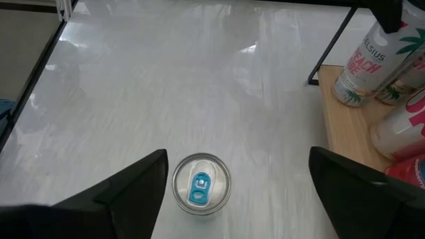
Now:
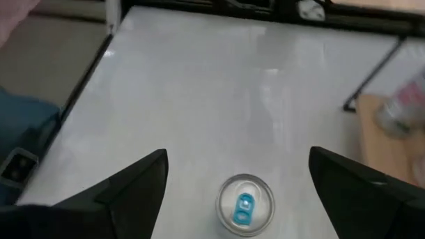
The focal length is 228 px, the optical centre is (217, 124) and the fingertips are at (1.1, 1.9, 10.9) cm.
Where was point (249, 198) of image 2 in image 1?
[205, 177]
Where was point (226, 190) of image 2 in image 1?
[181, 172]
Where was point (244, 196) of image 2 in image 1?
[199, 176]
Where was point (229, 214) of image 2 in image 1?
[185, 196]
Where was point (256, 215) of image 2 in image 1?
[213, 192]
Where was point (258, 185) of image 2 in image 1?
[214, 163]
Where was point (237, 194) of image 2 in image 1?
[193, 174]
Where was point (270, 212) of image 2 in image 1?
[227, 187]
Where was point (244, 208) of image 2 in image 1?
[200, 187]
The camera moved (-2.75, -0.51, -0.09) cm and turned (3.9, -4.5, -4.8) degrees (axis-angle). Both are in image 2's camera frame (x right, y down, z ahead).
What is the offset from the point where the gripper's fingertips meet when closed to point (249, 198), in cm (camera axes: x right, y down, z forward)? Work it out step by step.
Match in image 1: (205, 177)
Lens distortion: small
Corrected for the turn = (205, 177) rotated by (-3.9, 4.5, 4.8) degrees = (218, 193)
Parallax in x = 218 - 249 = -31 px
Pixels from centre = 218 - 217 = 1 px
Depth = (focal length × move right - pixels from centre × move ahead) / parallax = (228 × (-2.75) - 1 × (-0.09)) / (-31) = (-627 - (-0.09)) / (-31) = -626.91 / (-31) = 20.2 cm
Right of the camera = (x - centre x) × depth / focal length = (249 - 217) × 20.2 / 228 = 2.8 cm
Down from the camera = (y - centre y) × depth / focal length = (198 - 124) × 20.2 / 228 = 6.6 cm
From the fingertips = (right, down, depth) - fingertips = (2.8, 6.6, 20.2) - (1.1, 1.9, 10.9) = (1.7, 4.7, 9.3) cm
Is that point where the fingertips would close? no
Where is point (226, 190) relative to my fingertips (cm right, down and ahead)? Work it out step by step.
Match in image 1: (181, 172)
Lens distortion: small
Corrected for the turn = (181, 172) rotated by (-3.9, 4.5, 4.8) degrees = (194, 185)
Parallax in x = 194 - 226 = -32 px
Pixels from centre = 194 - 217 = -23 px
Depth = (focal length × move right - pixels from centre × move ahead) / parallax = (228 × (-2.75) - (-23) × (-0.09)) / (-32) = (-627 - 2.07) / (-32) = -629.07 / (-32) = 19.7 cm
Right of the camera = (x - centre x) × depth / focal length = (226 - 217) × 19.7 / 228 = 0.8 cm
Down from the camera = (y - centre y) × depth / focal length = (190 - 124) × 19.7 / 228 = 5.7 cm
From the fingertips = (right, down, depth) - fingertips = (0.8, 5.7, 19.7) - (1.1, 1.9, 10.9) = (-0.3, 3.8, 8.8) cm
Is that point where the fingertips would close? no
